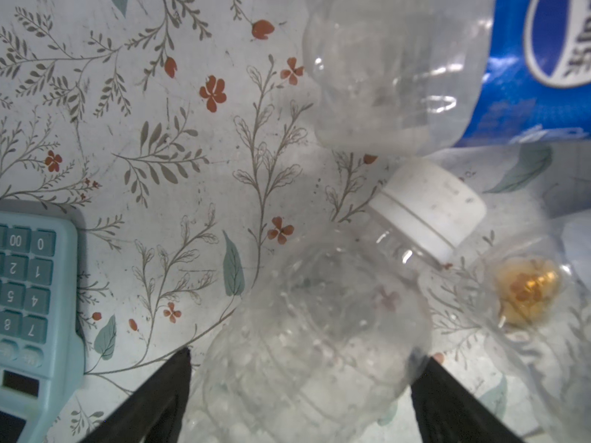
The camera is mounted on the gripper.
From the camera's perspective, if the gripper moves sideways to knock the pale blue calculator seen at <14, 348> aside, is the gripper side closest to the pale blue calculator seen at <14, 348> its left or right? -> left
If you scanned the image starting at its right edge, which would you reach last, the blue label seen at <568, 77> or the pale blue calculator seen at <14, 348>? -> the pale blue calculator
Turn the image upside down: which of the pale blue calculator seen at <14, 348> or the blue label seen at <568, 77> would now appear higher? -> the pale blue calculator
